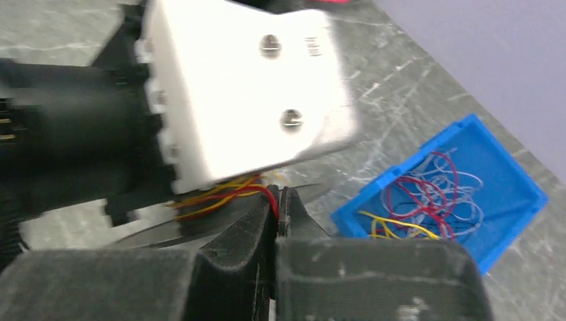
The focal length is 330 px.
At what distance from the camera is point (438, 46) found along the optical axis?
624 millimetres

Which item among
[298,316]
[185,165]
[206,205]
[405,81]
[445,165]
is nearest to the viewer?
[298,316]

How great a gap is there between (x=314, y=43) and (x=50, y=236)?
0.42 m

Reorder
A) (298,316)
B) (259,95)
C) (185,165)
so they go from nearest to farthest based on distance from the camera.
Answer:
(298,316) → (259,95) → (185,165)

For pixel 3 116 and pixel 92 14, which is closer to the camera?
pixel 3 116

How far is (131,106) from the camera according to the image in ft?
0.42

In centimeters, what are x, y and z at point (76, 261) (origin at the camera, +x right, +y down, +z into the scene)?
(-2.1, 1.1, 3.5)

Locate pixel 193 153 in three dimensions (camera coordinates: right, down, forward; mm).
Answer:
(-25, -2, 92)

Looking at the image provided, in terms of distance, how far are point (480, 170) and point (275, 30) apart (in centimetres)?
48.1

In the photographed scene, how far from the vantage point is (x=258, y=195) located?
0.27 meters

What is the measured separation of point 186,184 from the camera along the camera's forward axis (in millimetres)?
110

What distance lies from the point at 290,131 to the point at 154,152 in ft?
0.21

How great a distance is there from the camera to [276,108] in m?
0.09

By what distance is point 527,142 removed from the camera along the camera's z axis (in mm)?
596

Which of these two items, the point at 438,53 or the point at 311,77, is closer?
the point at 311,77

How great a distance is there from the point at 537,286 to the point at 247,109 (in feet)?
2.00

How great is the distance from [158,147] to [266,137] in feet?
0.19

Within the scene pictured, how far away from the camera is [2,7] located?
0.48 meters

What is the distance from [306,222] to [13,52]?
54.8cm

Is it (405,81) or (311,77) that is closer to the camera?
(311,77)

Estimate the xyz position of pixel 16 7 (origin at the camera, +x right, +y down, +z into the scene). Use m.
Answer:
(-0.392, -0.226, 0.486)

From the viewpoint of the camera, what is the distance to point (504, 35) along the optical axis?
1.732ft

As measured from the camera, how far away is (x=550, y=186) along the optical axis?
57.7 cm
